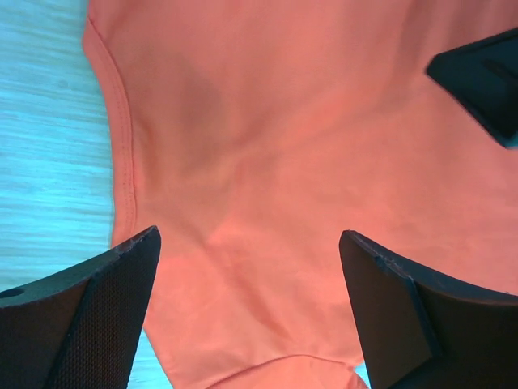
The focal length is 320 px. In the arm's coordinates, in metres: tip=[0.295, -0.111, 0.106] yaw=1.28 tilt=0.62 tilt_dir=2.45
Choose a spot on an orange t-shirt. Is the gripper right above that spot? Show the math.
Orange t-shirt: pixel (278, 125)
Where the gripper would land: (220, 184)
Gap right in the image ≈ 0.042 m
Gap up in the image ≈ 0.041 m
Image right, in the arm's axes = (cos(yaw), sin(yaw)) = (cos(1.28), sin(1.28)) = (0.287, 0.958)
Image up, in the arm's axes = (-sin(yaw), cos(yaw)) = (-0.958, 0.287)
Move = gap right × image right + gap up × image up = 0.042 × (0.287, 0.958) + 0.041 × (-0.958, 0.287) = (-0.027, 0.052) m
Goal = tip + move = (0.295, -0.111) + (-0.027, 0.052) = (0.268, -0.059) m
Distance to move = √((-0.027)² + 0.052²) = 0.059 m
Lined up (within 0.02 m)? 0.059 ≥ 0.02, so no
